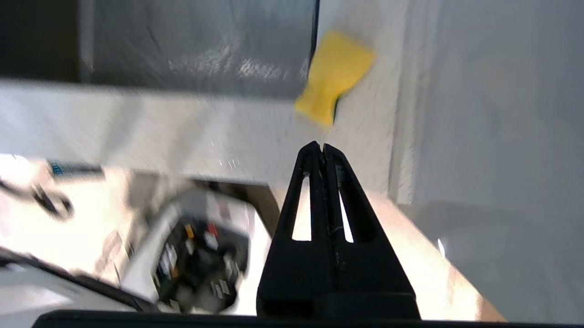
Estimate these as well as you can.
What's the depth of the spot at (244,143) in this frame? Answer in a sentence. Measured from the camera, the spot at (244,143) is 37.8cm away.
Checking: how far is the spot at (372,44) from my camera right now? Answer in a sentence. The photo places the spot at (372,44) at a depth of 35.6cm.
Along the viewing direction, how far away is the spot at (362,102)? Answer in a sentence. The z-distance from the camera to the spot at (362,102) is 36.1cm.
